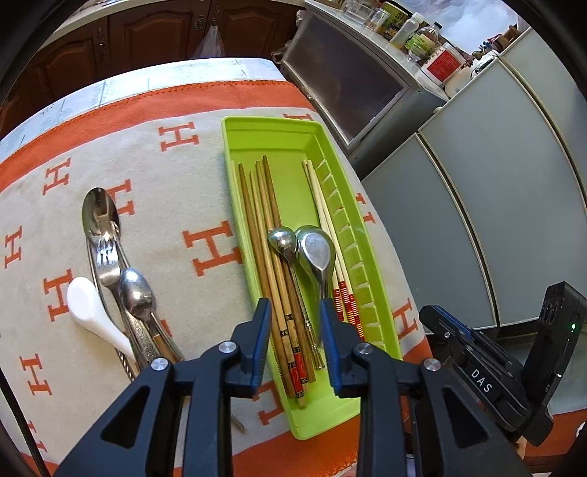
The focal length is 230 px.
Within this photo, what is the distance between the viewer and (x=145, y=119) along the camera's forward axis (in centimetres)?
21.0

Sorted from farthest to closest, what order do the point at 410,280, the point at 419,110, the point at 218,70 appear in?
the point at 410,280, the point at 419,110, the point at 218,70

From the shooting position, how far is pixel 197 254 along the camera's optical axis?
0.191 meters

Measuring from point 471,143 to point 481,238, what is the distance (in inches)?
8.80

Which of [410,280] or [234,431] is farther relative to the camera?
[410,280]

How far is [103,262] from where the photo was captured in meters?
0.142

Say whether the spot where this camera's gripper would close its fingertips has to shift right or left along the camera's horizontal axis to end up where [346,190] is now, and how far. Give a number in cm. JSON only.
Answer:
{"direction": "right", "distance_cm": 5.5}

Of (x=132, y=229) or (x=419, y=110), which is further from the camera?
(x=419, y=110)

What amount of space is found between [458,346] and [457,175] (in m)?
0.458

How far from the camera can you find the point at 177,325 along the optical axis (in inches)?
6.56

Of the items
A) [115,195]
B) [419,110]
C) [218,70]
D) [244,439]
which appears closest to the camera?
[244,439]

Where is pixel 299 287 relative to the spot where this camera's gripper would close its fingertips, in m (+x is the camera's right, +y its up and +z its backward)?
(0.008, -0.002, -0.082)

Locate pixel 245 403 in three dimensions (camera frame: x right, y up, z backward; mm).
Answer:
(-41, -137, -163)

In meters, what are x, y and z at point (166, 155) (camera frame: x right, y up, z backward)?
(-0.139, 0.103, -0.207)

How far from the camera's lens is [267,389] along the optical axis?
0.571 ft

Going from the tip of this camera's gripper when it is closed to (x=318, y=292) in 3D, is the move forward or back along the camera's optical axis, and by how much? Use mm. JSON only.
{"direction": "forward", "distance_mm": 67}

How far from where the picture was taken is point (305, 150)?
266mm

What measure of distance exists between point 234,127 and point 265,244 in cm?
12.8

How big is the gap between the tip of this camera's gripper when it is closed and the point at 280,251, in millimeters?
82

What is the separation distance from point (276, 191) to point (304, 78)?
73.5 cm

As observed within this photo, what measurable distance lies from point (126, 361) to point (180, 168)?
19.8cm

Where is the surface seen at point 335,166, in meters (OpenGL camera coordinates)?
(0.047, 0.089, -0.228)

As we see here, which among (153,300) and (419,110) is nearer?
(153,300)

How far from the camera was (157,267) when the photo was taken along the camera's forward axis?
0.573 feet

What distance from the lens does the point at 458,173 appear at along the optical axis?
0.405 m

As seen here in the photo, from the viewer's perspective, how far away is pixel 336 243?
23.7 centimetres

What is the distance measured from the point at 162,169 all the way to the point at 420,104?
594 millimetres
